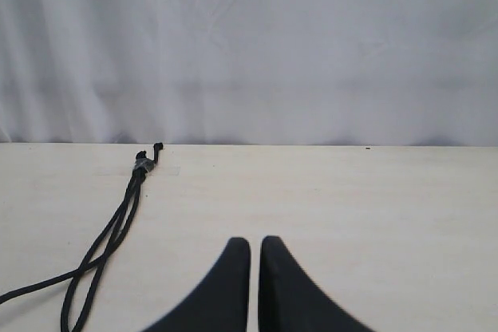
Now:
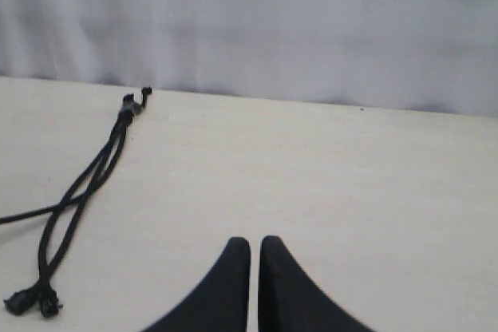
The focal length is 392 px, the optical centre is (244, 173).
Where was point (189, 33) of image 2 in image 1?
[195, 89]
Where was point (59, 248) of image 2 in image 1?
[80, 315]
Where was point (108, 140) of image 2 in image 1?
[123, 199]
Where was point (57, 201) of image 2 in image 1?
[77, 266]
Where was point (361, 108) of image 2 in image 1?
[367, 147]
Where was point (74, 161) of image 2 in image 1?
[92, 223]
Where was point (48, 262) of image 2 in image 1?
[70, 331]
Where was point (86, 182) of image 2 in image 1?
[104, 243]
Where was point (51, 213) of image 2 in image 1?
[71, 278]
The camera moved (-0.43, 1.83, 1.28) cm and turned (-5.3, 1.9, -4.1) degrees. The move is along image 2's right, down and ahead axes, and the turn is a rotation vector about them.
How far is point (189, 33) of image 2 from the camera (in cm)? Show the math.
Match in image 1: (195, 89)
Lens distortion: small
Corrected for the turn = (195, 89) rotated by (5.3, -1.9, 4.1) degrees = (188, 46)
Shift in y = 46 - 33 = 13 px
Pixels from centre = 46 - 173 = -127 px
Depth = (focal length × move down - pixels from centre × move ahead) / shift = (392 × 1.83 - (-127) × 1.28) / 13 = (717.36 - (-162.56)) / 13 = 879.92 / 13 = 67.7 cm
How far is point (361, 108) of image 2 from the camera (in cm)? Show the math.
Match in image 1: (367, 147)
Lens distortion: small
Corrected for the turn = (367, 147) rotated by (5.3, -1.9, 4.1) degrees = (357, 119)
Shift in y = 119 - 108 = 11 px
Pixels from centre = 119 - 173 = -54 px
Depth = (focal length × move down - pixels from centre × move ahead) / shift = (392 × 1.83 - (-54) × 1.28) / 11 = (717.36 - (-69.12)) / 11 = 786.48 / 11 = 71.5 cm
